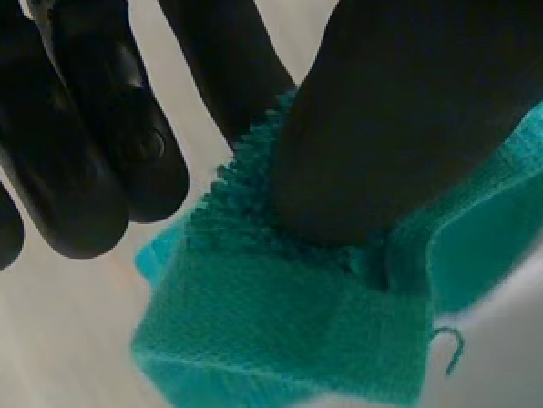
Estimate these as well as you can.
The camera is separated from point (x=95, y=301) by 58.9 cm.
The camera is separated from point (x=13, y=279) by 57.3 cm.
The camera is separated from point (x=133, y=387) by 59.8 cm.
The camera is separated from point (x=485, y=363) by 48.9 cm.
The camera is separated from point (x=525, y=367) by 46.5 cm.
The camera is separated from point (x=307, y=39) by 62.5 cm.
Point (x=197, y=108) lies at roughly 60.5 cm from the camera.
